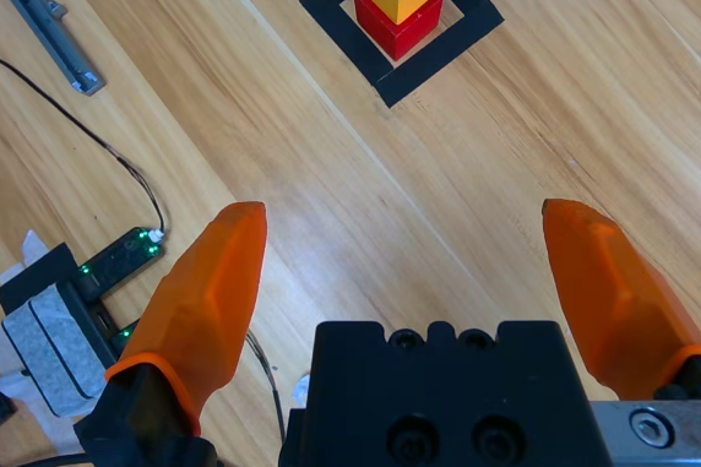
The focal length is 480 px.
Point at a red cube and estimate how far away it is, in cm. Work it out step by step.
Location: (395, 38)
Opposite edges: (359, 24), (434, 27)
Apparent size = sqrt((434 - 359)^2 + (27 - 24)^2) = 75 px
Real size ≈ 5.1 cm
Depth = focal length * real size / apparent size = 480 * 5.1 / 75 = 32.6 cm
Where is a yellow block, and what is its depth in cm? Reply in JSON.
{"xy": [398, 3], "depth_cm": 26.7}
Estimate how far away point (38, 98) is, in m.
0.333
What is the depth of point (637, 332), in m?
0.100
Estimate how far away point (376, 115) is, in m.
0.327
